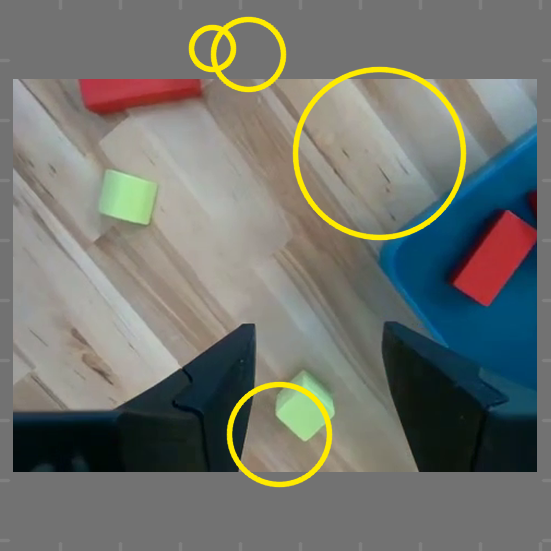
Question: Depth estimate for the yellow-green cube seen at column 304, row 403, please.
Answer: 23.4 centimetres

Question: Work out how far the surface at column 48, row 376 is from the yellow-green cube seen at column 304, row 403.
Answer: 19.8 centimetres

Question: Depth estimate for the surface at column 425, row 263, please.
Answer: 24.9 centimetres

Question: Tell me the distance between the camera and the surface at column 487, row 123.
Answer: 23.8 centimetres

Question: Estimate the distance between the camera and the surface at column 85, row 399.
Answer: 27.6 centimetres

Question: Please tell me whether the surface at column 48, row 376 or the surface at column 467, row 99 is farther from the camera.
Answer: the surface at column 48, row 376

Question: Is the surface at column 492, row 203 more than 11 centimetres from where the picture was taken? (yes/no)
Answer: yes

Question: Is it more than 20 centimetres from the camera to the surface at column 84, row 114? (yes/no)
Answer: yes

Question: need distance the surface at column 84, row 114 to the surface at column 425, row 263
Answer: 26.5 centimetres

